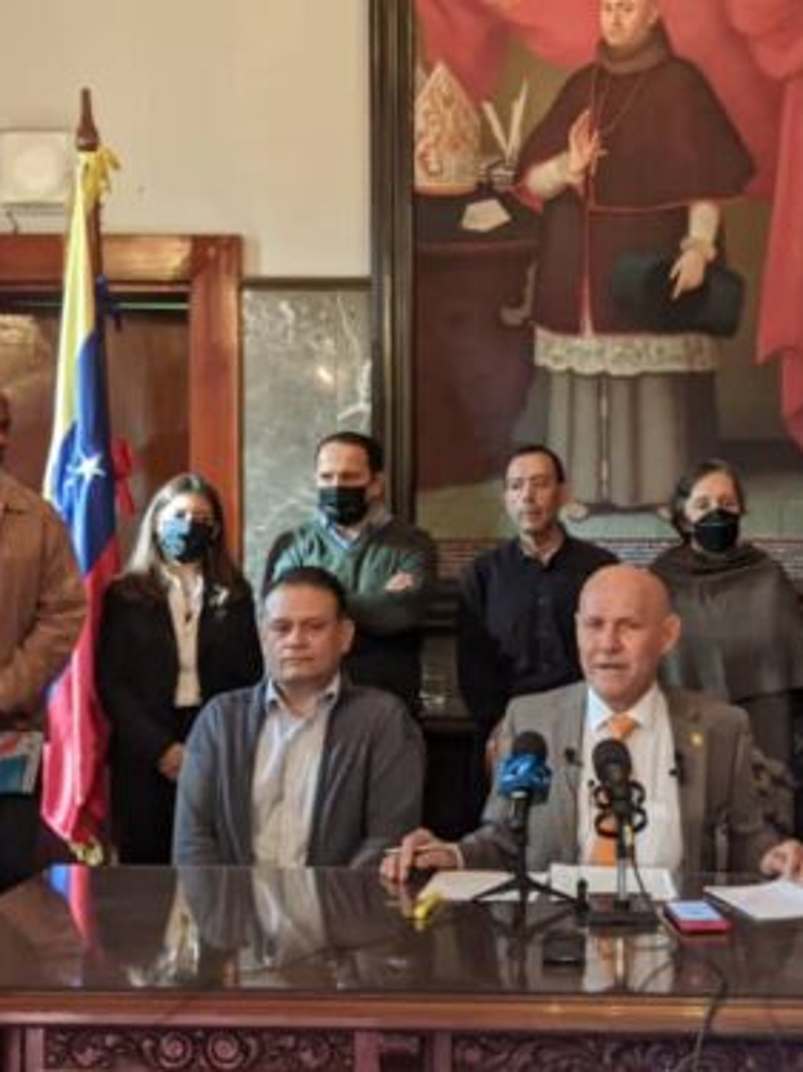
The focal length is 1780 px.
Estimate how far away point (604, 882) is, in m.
3.031
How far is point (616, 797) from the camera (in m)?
2.762
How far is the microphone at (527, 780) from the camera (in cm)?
275.0
